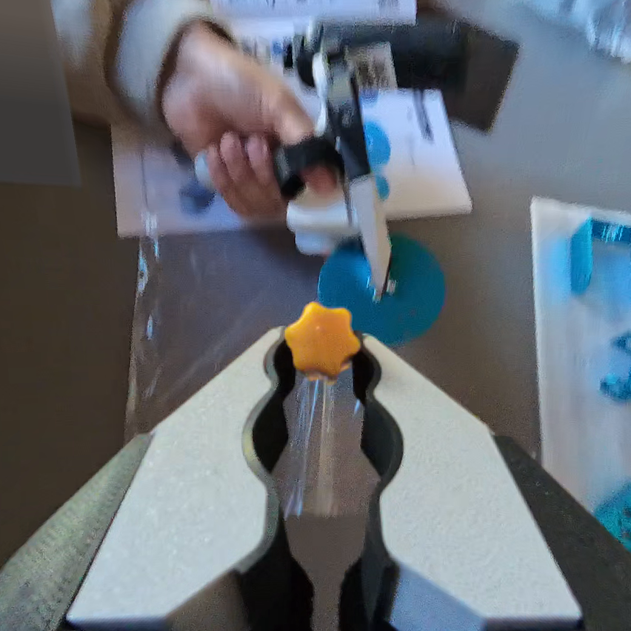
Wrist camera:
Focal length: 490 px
Query: For this image, determine the depth of the spot at (202,566).
1: 0.01 m 2: 0.07 m 3: 0.03 m
Result: 2: 0.07 m
Query: how far away is the spot at (106,371) from the camera in this shot
1: 0.33 m 2: 0.22 m 3: 0.50 m
Result: 1: 0.33 m
Query: How far away does the spot at (173,177) sit from the point where this was shot?
1: 0.20 m 2: 0.10 m 3: 0.41 m
Result: 3: 0.41 m
Query: Which has more distance from the camera: the spot at (11,620) or the spot at (596,420)?
1: the spot at (596,420) 2: the spot at (11,620)
Result: 1: the spot at (596,420)
Query: Estimate depth: the spot at (450,205).
1: 0.12 m 2: 0.18 m 3: 0.28 m 4: 0.43 m
Result: 4: 0.43 m
